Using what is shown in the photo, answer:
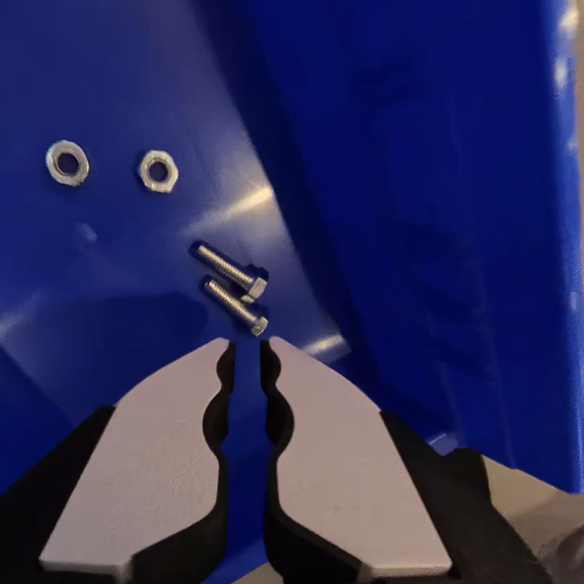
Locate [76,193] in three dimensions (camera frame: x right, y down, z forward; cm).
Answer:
(-7.9, -3.4, 15.2)

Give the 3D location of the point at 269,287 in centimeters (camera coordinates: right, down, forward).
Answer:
(-1.1, 0.1, 18.8)

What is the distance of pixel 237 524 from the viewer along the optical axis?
0.560 feet

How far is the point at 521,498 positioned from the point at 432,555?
0.301 meters

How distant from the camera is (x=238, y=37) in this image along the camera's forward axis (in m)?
0.164

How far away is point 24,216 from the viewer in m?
0.147

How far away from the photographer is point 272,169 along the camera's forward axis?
0.178 meters

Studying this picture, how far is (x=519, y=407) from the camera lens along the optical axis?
0.466 ft

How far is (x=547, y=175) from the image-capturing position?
0.101m

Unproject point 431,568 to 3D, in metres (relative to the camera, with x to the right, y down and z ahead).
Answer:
(0.022, 0.043, 0.059)

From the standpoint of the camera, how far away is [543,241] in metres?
0.109

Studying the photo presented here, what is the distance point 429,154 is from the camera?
125 millimetres

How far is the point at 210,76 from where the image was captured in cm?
16.3
